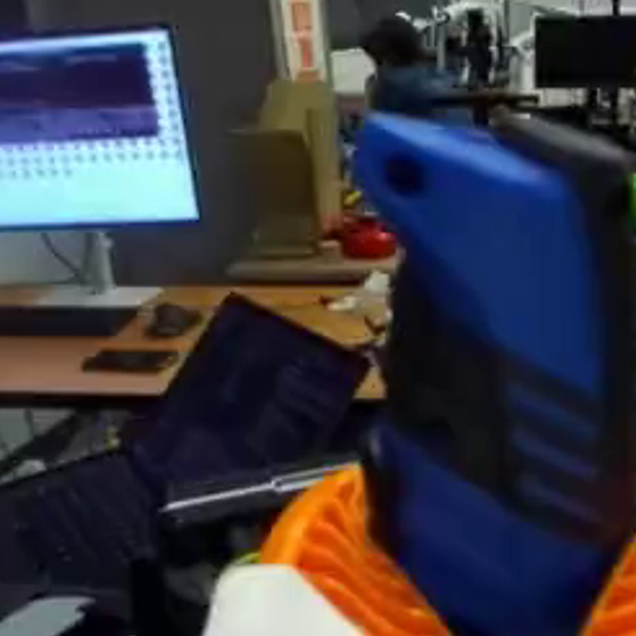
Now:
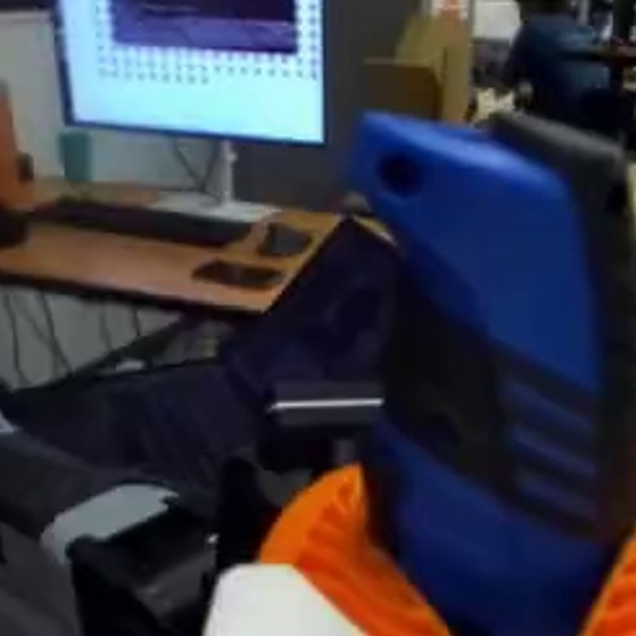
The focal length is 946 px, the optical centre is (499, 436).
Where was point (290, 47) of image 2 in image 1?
[151, 129]
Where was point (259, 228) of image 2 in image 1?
[145, 311]
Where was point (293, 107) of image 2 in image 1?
[162, 187]
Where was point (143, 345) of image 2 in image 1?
[41, 443]
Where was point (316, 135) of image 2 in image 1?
[190, 212]
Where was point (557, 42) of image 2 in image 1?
[417, 91]
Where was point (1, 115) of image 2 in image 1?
out of view
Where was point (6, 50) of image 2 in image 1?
out of view
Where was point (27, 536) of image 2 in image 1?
out of view
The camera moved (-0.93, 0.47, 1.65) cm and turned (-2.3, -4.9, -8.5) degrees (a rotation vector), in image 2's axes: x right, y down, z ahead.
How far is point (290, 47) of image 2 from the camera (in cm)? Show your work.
Match in image 1: (151, 129)
Lens distortion: small
Without the rotation = (151, 129) rotated by (2.3, 4.9, 8.5) degrees = (286, 53)
Parallax in y = 53 − 47 = 6 px, too small to triangulate
Depth by eye ≈ 168.6 cm
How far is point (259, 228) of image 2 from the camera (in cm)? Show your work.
Match in image 1: (145, 311)
Lens distortion: small
Without the rotation = (145, 311) rotated by (2.3, 4.9, 8.5) degrees = (257, 232)
Parallax in y = 232 − 228 = 4 px, too small to triangulate
Depth by eye ≈ 193.0 cm
